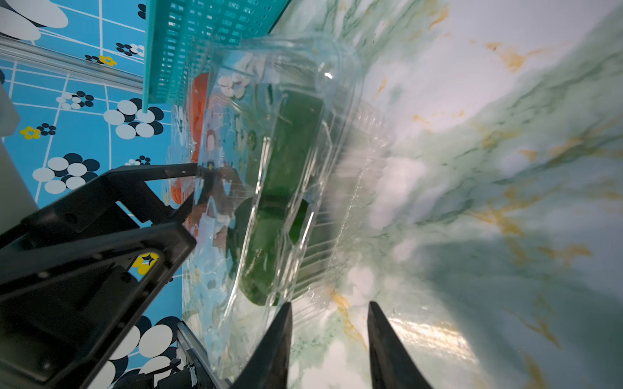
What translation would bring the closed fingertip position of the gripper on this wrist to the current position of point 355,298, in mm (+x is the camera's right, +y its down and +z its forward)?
(20, 13, 42)

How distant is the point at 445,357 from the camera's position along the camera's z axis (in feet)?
0.323

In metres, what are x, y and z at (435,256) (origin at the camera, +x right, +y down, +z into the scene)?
(0.054, 0.030, 0.104)

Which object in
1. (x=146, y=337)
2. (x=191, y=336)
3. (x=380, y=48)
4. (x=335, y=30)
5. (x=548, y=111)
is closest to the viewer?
(x=548, y=111)

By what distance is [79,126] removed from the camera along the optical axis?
0.604m

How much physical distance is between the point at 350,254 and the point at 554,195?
0.099 meters

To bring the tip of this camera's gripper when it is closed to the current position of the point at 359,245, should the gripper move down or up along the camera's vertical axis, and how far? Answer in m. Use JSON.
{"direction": "up", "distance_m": 0.018}

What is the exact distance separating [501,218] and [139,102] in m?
0.947

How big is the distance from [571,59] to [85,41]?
3.014 feet

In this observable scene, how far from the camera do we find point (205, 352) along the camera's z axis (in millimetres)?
428

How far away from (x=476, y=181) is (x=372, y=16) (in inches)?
4.55

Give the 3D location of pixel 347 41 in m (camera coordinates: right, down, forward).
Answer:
(0.017, -0.098, 0.154)

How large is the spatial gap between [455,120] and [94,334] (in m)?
0.194

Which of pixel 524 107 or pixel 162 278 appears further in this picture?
pixel 162 278

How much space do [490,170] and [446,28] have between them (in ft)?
0.223

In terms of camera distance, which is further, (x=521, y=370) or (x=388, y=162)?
(x=388, y=162)

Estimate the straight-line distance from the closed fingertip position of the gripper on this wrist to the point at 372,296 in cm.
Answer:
4.4

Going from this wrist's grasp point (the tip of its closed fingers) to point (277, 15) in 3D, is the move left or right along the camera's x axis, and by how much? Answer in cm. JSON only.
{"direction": "left", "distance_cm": 4.8}

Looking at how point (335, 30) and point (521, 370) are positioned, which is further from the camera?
point (335, 30)

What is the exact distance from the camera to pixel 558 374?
2.88 inches

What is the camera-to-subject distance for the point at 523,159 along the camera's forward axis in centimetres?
8.3

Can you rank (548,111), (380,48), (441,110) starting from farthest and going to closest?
(380,48) → (441,110) → (548,111)

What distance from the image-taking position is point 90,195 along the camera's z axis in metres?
0.156

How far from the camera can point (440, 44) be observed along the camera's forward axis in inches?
4.24

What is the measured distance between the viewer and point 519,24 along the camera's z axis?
0.086m

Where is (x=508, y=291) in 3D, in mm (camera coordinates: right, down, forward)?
(71, 36, 84)

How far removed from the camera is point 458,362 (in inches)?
3.73
